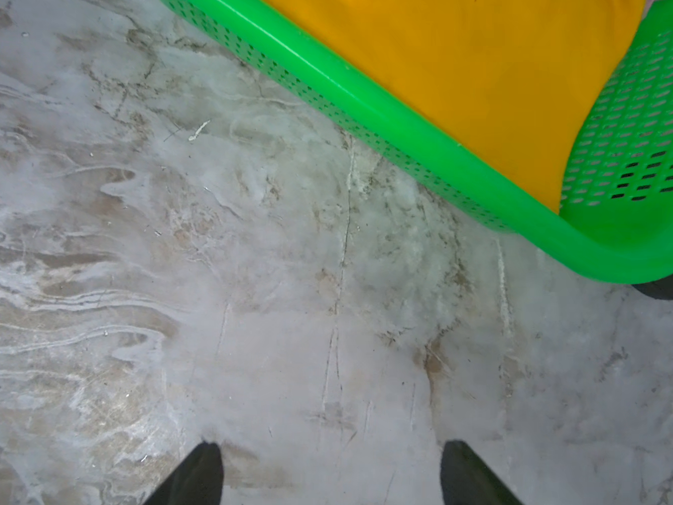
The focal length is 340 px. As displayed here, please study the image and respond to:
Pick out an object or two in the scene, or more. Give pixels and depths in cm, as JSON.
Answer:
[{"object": "mustard yellow t-shirt", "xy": [460, 44], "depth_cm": 18.8}, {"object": "green basket", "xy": [379, 102], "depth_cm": 14.1}]

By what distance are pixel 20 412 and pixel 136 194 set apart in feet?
0.438

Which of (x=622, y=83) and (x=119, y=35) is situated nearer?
(x=119, y=35)

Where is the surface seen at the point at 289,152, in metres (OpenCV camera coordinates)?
(-0.032, -0.063, 0.232)

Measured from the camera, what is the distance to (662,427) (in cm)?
27.1

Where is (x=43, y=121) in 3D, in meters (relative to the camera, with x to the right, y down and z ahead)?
(-0.177, -0.073, 0.205)

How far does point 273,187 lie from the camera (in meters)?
0.228

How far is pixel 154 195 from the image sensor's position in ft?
0.700

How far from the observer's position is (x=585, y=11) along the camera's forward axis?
205 millimetres

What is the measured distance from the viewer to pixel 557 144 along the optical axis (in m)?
0.198

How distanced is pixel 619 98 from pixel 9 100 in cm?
39.7

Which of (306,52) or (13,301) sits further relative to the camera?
(13,301)

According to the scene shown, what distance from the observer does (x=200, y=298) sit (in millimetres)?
213

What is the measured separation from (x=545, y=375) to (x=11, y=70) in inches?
15.84

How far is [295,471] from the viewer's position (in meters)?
0.215

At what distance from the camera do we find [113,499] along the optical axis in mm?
194

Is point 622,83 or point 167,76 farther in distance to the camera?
point 622,83

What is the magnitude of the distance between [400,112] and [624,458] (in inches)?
12.18
